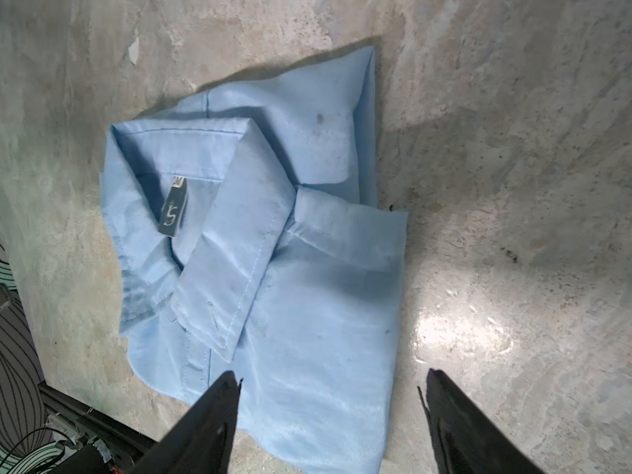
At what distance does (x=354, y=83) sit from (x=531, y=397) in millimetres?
169

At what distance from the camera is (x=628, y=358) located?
0.106 meters

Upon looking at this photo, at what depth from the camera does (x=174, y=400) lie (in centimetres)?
31.7

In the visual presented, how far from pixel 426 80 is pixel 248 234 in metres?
0.117

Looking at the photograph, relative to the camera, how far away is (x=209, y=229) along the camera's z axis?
0.158 m

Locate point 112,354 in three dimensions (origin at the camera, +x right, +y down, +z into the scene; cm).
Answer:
(-27.6, 15.0, 38.2)

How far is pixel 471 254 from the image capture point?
12.9 centimetres

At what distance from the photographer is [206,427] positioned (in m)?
0.070

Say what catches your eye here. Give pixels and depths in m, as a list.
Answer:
- shirt (269, 267): 0.148 m

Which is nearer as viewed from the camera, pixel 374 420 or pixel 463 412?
pixel 463 412

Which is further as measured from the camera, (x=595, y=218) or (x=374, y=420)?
(x=374, y=420)

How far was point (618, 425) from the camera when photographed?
0.112m

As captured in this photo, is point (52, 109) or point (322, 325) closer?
point (322, 325)

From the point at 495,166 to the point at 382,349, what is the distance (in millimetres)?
93

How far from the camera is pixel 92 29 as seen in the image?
25.8cm

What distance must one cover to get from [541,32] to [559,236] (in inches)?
3.09

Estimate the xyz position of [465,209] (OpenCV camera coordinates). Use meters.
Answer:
(0.073, -0.013, 0.127)

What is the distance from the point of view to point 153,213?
19.7 centimetres
